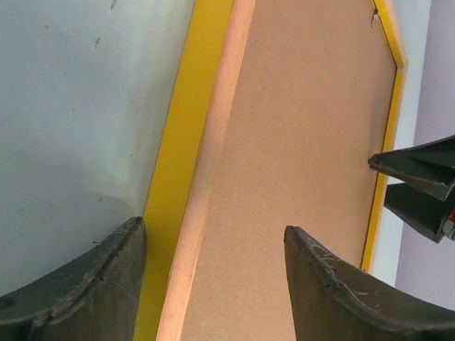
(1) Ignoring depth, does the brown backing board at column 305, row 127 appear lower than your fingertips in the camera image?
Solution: No
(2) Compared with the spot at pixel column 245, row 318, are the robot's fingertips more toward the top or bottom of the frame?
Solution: Top
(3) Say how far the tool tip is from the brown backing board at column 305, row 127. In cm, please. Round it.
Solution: About 14 cm
